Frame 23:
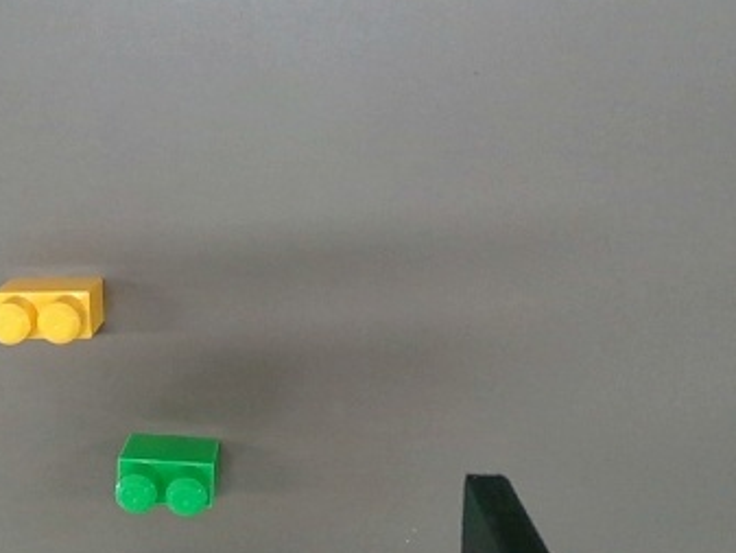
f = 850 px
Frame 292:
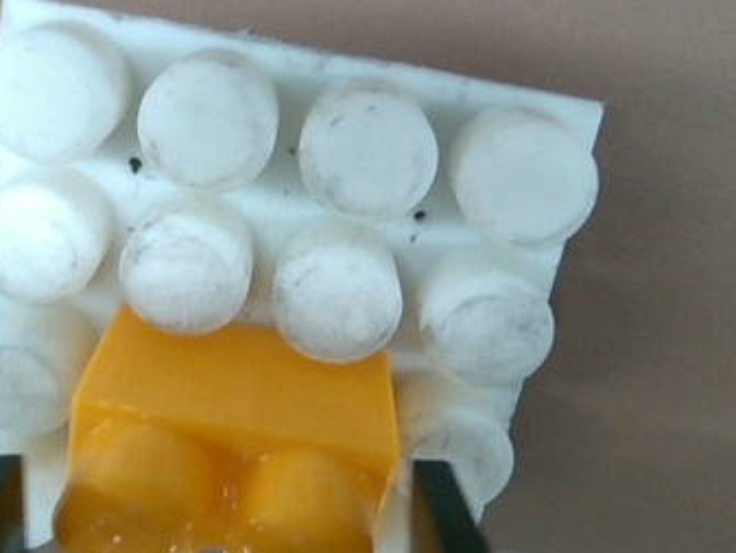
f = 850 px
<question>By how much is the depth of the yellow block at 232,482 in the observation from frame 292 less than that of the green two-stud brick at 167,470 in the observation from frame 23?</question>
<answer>38.1 centimeters</answer>
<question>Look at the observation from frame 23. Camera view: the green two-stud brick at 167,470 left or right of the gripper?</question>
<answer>Left</answer>
